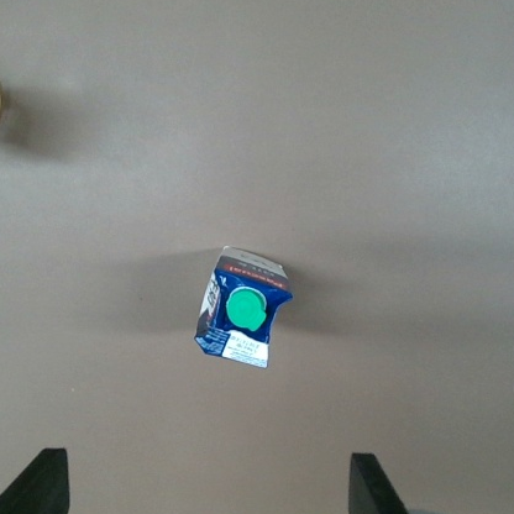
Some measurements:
The green cap located at x=245, y=308 width? Reply in plain English. The green cap located at x=245, y=308 is approximately 3.2 cm in width.
